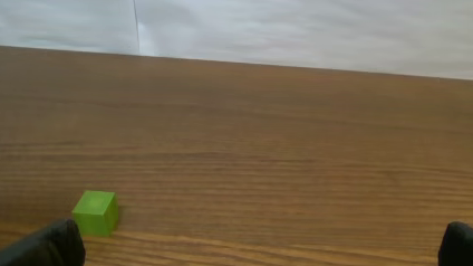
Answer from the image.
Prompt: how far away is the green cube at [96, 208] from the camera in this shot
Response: 30.5cm

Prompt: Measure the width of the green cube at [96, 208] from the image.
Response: 3.5cm

